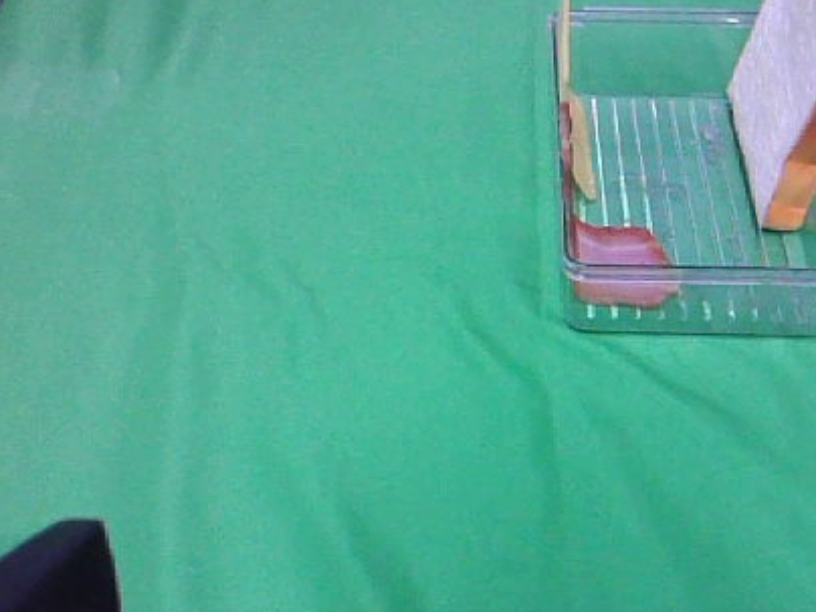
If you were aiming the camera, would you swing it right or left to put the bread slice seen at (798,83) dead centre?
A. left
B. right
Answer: B
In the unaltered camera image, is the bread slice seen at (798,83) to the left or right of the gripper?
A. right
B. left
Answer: A
